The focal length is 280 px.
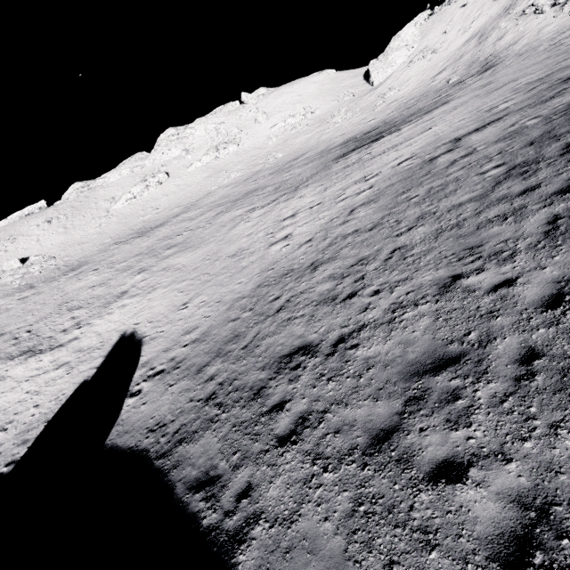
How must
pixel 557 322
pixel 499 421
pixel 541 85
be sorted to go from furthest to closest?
pixel 541 85 → pixel 557 322 → pixel 499 421

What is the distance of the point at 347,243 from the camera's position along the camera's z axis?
1273 cm

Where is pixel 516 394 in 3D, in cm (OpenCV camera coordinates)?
(362, 171, 447)

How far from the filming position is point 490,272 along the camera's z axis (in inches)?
265

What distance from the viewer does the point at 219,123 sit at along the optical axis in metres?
67.8

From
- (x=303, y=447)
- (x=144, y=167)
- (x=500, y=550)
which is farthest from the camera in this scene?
(x=144, y=167)

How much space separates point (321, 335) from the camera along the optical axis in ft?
28.8

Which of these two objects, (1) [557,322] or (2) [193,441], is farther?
(2) [193,441]

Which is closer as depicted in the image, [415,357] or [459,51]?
[415,357]

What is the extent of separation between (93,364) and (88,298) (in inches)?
454

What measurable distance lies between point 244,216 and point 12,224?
56.5 meters

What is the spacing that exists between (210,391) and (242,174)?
4536 centimetres

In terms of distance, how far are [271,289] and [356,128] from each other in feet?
125

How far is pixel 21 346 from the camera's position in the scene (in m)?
22.8

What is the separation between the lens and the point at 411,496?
4.23 m

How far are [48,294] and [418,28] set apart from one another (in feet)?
246

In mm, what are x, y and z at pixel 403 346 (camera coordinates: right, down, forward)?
(2743, 1428, 6574)

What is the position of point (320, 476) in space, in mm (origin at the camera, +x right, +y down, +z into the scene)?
(655, 3575, 5309)

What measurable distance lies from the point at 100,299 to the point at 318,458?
2610 centimetres

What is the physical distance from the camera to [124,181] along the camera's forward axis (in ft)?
203

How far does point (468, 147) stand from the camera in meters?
13.3

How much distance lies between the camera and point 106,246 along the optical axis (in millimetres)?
42594
